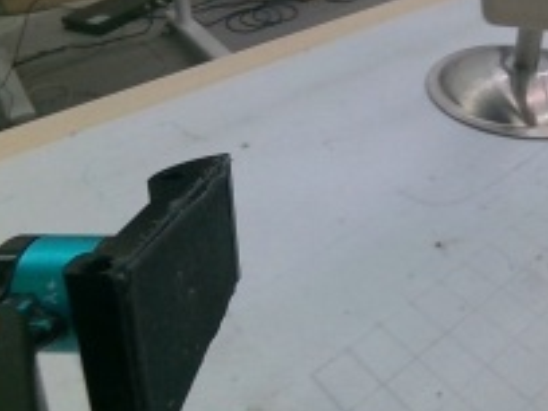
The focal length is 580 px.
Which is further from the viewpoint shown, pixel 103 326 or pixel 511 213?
pixel 511 213

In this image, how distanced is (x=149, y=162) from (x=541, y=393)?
27.1cm

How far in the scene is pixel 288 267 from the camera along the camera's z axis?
305 millimetres

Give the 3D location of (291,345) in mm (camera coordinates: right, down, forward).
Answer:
(9, 62, 267)

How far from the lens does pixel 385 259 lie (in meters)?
0.300

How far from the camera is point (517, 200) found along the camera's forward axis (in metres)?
0.322

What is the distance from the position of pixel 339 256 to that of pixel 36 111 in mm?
1629

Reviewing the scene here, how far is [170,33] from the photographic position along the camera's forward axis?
82.89 inches

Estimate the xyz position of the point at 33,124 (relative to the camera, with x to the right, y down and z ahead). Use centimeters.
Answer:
(-16.6, -5.8, 44.7)

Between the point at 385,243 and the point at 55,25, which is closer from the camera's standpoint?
the point at 385,243

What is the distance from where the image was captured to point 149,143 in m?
0.411

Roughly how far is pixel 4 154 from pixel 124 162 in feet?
0.277

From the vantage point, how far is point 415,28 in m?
0.520

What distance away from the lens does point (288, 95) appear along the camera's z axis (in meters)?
0.445

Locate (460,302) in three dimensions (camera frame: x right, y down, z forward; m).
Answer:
(0.089, 0.047, 0.271)

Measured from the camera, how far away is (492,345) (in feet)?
0.822

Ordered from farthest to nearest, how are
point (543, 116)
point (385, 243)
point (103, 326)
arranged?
point (543, 116), point (385, 243), point (103, 326)

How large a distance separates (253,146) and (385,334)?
0.577ft

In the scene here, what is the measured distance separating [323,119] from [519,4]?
16.0cm

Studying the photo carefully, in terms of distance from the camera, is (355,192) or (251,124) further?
(251,124)

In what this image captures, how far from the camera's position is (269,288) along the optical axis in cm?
29.4

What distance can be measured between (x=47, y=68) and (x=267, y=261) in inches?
73.05

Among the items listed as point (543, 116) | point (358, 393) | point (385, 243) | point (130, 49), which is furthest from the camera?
point (130, 49)
